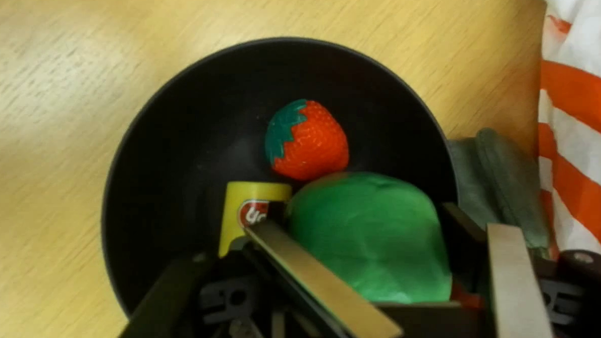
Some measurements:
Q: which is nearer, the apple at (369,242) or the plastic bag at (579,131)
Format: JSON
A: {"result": "apple"}
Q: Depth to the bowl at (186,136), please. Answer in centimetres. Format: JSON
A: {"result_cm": 19.4}
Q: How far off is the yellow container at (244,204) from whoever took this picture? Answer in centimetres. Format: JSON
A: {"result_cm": 19.5}
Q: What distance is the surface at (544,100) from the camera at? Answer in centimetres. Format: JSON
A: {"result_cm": 24.0}
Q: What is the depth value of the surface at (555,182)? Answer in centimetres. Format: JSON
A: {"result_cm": 22.0}
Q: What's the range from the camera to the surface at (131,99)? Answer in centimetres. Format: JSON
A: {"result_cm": 21.4}
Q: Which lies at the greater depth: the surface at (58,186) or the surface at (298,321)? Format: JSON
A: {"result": "surface at (58,186)"}
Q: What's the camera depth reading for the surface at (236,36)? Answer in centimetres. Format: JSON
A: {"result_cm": 22.2}
